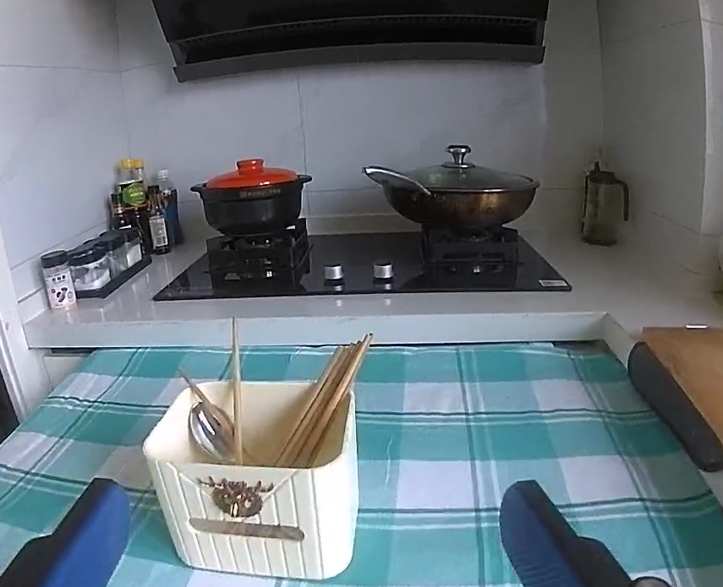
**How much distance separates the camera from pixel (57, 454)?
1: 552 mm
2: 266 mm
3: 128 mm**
1

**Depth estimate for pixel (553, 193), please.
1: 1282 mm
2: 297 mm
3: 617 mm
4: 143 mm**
1

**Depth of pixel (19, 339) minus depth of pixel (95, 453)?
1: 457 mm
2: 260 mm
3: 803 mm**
2

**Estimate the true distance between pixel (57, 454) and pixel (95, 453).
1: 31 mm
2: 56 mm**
2

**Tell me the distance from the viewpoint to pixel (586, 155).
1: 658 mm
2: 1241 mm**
2

